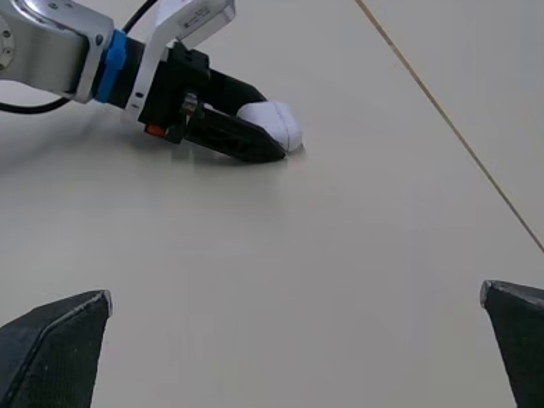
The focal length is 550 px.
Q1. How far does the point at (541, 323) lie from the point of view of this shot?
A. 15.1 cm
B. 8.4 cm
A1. B

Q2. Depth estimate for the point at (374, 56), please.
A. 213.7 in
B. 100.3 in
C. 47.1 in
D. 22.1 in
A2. D

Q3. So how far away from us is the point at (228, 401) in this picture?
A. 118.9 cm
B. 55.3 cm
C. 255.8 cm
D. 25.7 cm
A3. D

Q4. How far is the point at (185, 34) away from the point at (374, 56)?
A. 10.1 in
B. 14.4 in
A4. A

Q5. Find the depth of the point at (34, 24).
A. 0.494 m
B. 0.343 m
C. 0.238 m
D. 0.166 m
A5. B

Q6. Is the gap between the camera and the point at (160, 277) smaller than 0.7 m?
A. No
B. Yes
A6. B

